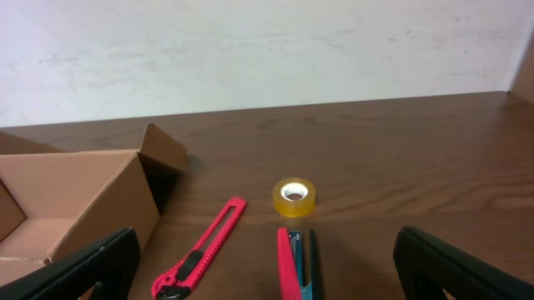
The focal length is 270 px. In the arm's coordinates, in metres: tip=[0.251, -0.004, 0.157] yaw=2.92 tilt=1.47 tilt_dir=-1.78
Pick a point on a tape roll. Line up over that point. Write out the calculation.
Tape roll: at (294, 191)
Where the gripper would land: below the picture
Offset right in the picture: about 0.023 m
Offset up in the picture: about 0.216 m
Picture right, in the arm's axes = (cos(yaw), sin(yaw)) = (cos(2.92), sin(2.92)) = (-0.976, 0.220)
Picture up, in the arm's axes = (-sin(yaw), cos(yaw)) = (-0.220, -0.976)
Move = offset right * picture right + offset up * picture up = 0.023 * (-0.976, 0.220) + 0.216 * (-0.220, -0.976) = (-0.070, -0.206) m
Target = tip + move = (0.251, -0.004) + (-0.070, -0.206) = (0.181, -0.210) m
Distance to move = sqrt((-0.070)^2 + (-0.206)^2) = 0.218 m
Already lined up (within 0.02 m)? 0.218 >= 0.02, so no
